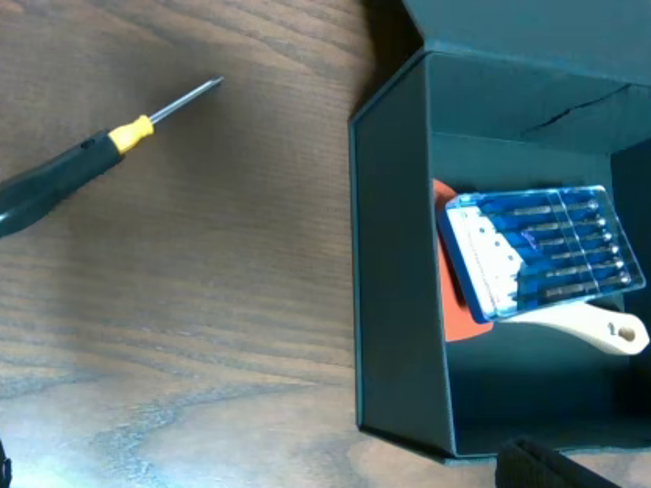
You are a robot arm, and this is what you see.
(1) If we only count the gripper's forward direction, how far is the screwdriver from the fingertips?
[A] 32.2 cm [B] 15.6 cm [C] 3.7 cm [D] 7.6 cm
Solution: B
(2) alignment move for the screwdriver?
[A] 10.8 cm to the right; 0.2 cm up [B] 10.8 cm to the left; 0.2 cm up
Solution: B
